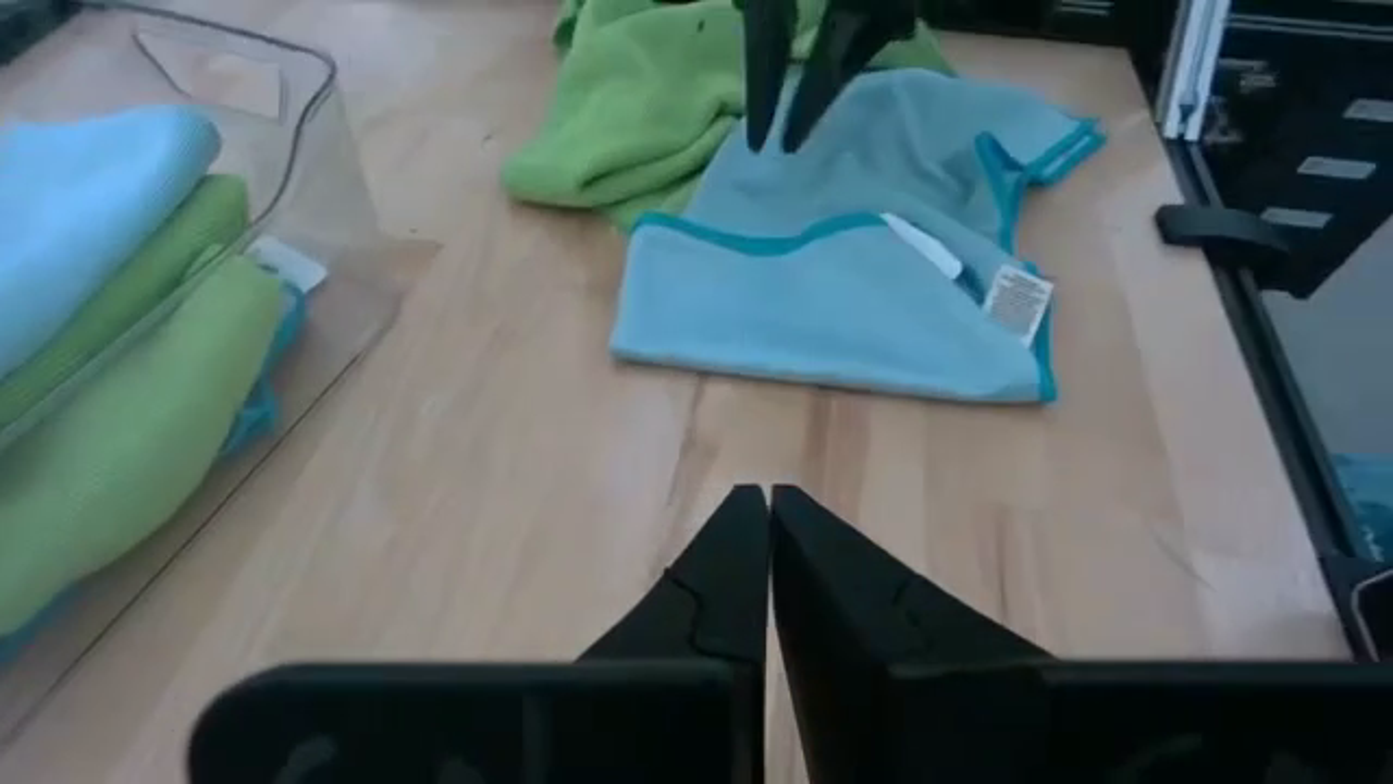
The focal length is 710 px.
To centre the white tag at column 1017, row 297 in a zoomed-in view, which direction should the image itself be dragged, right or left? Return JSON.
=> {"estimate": "left"}
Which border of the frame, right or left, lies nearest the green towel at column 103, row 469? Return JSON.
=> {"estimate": "left"}
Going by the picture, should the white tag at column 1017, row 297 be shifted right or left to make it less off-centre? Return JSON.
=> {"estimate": "left"}
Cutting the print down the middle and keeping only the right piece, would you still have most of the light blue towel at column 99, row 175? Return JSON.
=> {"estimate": "no"}
